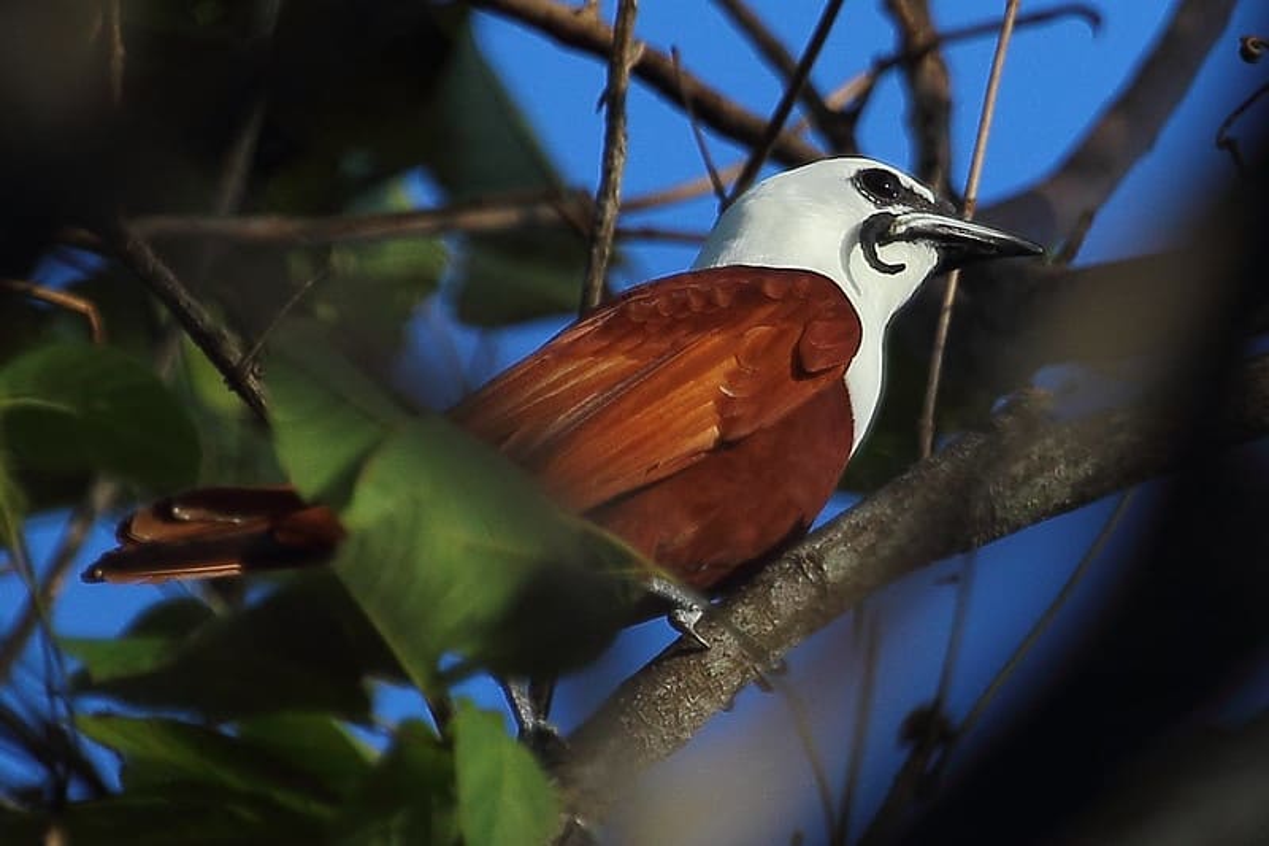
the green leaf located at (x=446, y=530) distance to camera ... 65.0 cm.
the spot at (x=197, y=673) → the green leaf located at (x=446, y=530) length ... 11.5 cm.
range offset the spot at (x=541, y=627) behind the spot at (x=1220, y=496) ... 14.3 cm.
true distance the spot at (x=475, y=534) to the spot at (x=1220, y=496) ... 20.5 cm.
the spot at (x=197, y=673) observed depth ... 72.8 cm.
